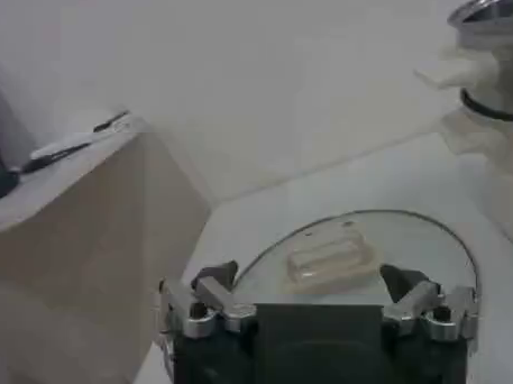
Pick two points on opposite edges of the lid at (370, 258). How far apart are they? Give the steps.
Real size ≈ 27.3 cm
Endpoints: (256, 258), (472, 258)
Size in pixels = 472 - 256 = 216 px
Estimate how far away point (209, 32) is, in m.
0.623
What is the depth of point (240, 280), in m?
0.493
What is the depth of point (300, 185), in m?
0.683
